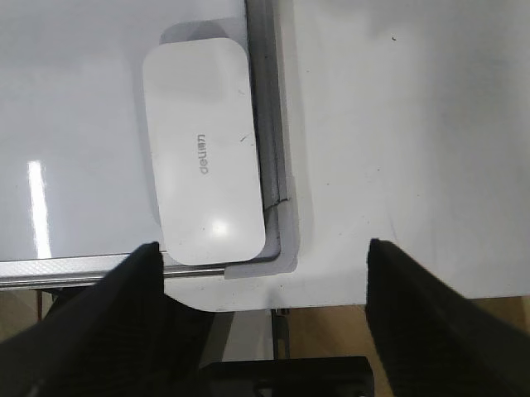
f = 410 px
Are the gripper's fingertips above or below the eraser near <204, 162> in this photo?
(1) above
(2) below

2

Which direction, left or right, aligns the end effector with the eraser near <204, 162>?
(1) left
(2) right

1

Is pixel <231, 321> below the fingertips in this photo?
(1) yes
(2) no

1

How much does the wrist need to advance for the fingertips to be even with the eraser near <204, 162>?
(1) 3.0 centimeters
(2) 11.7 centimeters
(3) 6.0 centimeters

2

